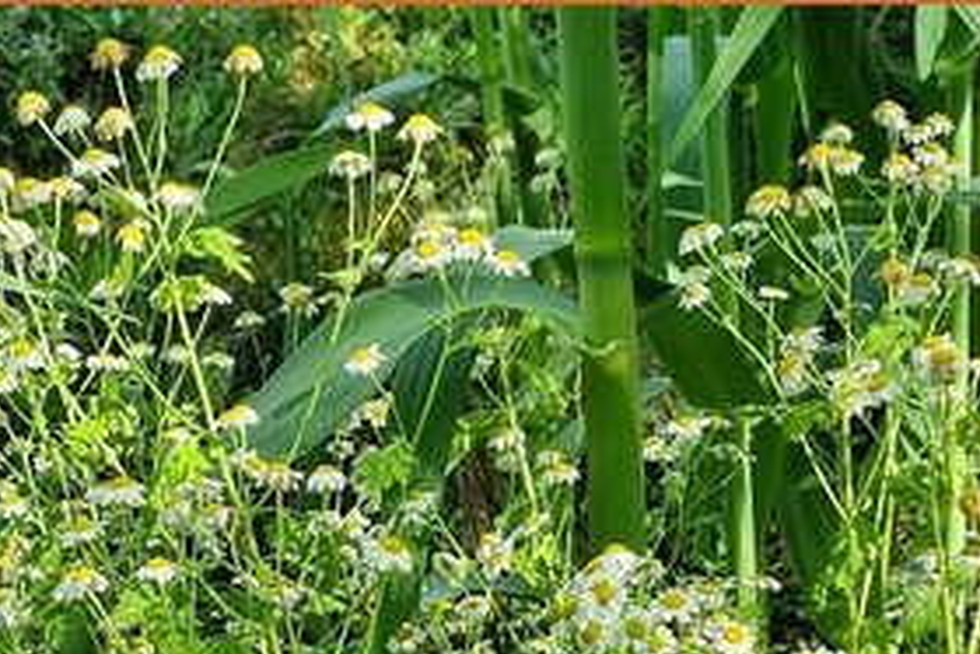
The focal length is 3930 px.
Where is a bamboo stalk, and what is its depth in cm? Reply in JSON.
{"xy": [726, 215], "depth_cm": 204.0}
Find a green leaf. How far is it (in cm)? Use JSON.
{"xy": [386, 330], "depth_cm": 182.0}
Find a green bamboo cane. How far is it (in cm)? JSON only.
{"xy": [607, 330], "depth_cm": 184.5}
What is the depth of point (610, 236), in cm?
184.4
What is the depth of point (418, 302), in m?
1.854
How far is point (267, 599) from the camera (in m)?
1.706
